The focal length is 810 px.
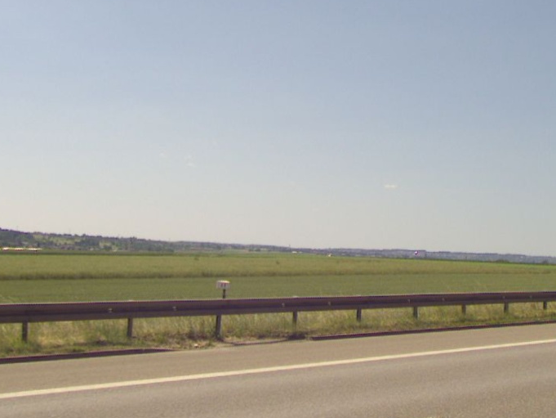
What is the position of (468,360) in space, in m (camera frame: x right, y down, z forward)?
(3.09, 2.36, 13.10)

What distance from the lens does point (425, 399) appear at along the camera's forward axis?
357 inches

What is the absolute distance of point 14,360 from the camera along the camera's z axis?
11957mm

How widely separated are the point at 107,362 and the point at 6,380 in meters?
2.19

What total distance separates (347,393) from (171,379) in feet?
8.19

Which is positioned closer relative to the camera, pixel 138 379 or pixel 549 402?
pixel 549 402

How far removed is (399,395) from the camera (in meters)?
9.43

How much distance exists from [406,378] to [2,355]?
19.7 feet

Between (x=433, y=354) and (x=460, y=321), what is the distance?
6127mm

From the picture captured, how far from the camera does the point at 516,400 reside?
911 centimetres

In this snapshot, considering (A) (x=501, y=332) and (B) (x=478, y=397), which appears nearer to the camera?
(B) (x=478, y=397)

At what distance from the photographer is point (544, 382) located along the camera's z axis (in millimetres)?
10543

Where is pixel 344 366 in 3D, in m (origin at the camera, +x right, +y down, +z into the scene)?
(1.00, 2.28, 12.11)

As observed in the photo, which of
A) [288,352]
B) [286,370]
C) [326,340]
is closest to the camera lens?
[286,370]

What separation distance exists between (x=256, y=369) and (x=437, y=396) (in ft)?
10.6

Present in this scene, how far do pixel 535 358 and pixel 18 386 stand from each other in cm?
828

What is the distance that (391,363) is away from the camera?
41.1 feet

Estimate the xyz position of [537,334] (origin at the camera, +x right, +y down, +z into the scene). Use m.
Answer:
(5.86, 2.72, 18.28)

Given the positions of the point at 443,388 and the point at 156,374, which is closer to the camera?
the point at 443,388

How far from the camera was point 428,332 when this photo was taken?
721 inches

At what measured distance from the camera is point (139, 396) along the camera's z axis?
30.3 ft

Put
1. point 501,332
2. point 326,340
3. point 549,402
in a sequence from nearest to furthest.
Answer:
point 549,402 < point 326,340 < point 501,332

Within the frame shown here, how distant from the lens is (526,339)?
16.7 meters
